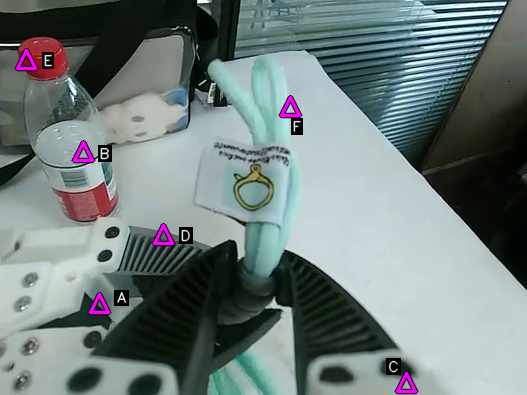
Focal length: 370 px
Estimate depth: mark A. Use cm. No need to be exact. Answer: around 14 cm
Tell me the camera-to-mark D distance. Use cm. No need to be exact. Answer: around 15 cm
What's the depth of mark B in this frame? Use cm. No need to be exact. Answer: around 33 cm
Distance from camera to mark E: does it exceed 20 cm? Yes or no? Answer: yes
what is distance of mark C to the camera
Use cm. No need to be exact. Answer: around 7 cm
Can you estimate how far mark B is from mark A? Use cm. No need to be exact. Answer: around 23 cm
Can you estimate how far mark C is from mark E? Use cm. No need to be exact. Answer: around 31 cm
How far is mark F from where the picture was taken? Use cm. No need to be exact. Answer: around 61 cm
